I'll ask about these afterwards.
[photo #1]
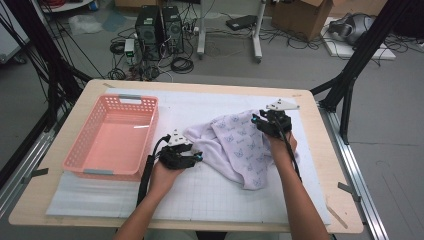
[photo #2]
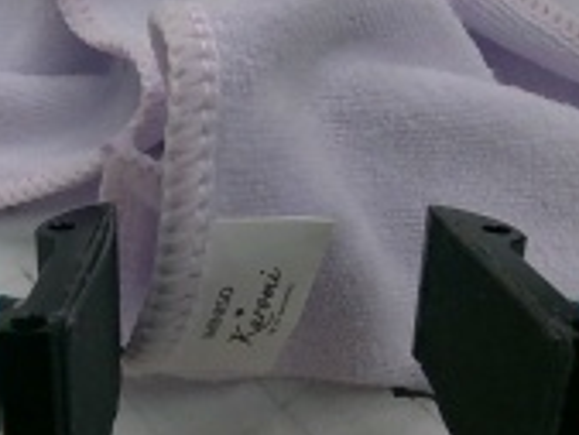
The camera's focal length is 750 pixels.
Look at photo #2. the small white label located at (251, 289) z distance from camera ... 97 mm
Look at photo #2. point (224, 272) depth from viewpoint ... 95 mm
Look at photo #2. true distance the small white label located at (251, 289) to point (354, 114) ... 32 mm
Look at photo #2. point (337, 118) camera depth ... 111 mm
